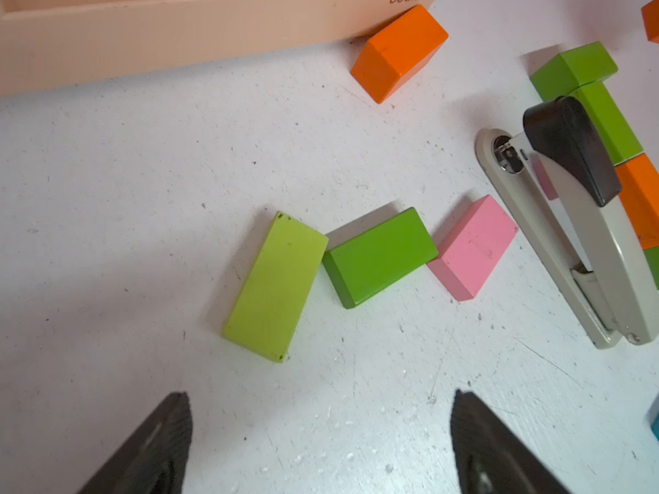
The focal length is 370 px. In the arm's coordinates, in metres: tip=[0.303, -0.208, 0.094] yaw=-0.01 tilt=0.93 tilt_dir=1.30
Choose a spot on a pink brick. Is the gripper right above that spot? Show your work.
Pink brick: pixel (472, 248)
Spot straight below the gripper: (258, 399)
Error right in the image ≈ 0.115 m
Error up in the image ≈ 0.072 m
Image right, in the arm's axes = (cos(yaw), sin(yaw)) = (cos(-0.01), sin(-0.01)) = (1.000, -0.010)
Image up, in the arm's axes = (-sin(yaw), cos(yaw)) = (0.010, 1.000)
Move = error right × image right + error up × image up = 0.115 × (1.000, -0.010) + 0.072 × (0.010, 1.000) = (0.116, 0.071) m
Target = tip + move = (0.303, -0.208) + (0.116, 0.071) = (0.419, -0.137) m
Length of the move = √(0.116² + 0.071²) = 0.136 m
Lined up (within 0.02 m)? 0.136 ≥ 0.02, so no
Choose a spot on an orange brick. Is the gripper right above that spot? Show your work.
Orange brick: pixel (402, 47)
Spot straight below the gripper: (258, 399)
Error right in the image ≈ 0.070 m
Error up in the image ≈ 0.183 m
Image right, in the arm's axes = (cos(yaw), sin(yaw)) = (cos(-0.01), sin(-0.01)) = (1.000, -0.010)
Image up, in the arm's axes = (-sin(yaw), cos(yaw)) = (0.010, 1.000)
Move = error right × image right + error up × image up = 0.070 × (1.000, -0.010) + 0.183 × (0.010, 1.000) = (0.072, 0.182) m
Target = tip + move = (0.303, -0.208) + (0.072, 0.182) = (0.375, -0.026) m
Length of the move = √(0.072² + 0.182²) = 0.196 m
Lined up (within 0.02 m)? 0.196 ≥ 0.02, so no
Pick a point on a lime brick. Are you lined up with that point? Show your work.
Lime brick: pixel (267, 312)
Spot straight below the gripper: (258, 399)
Error right in the image ≈ -0.001 m
Error up in the image ≈ 0.033 m
Image right, in the arm's axes = (cos(yaw), sin(yaw)) = (cos(-0.01), sin(-0.01)) = (1.000, -0.010)
Image up, in the arm's axes = (-sin(yaw), cos(yaw)) = (0.010, 1.000)
Move = error right × image right + error up × image up = -0.001 × (1.000, -0.010) + 0.033 × (0.010, 1.000) = (-0.001, 0.033) m
Target = tip + move = (0.303, -0.208) + (-0.001, 0.033) = (0.302, -0.175) m
Length of the move = √((-0.001)² + 0.033²) = 0.033 m
Lined up (within 0.02 m)? 0.033 ≥ 0.02, so no
